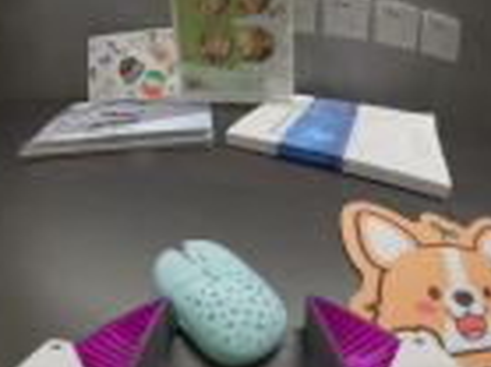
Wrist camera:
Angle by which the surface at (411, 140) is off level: 3°
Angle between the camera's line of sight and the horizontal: 32°
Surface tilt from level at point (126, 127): 3°
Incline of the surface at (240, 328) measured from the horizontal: 27°
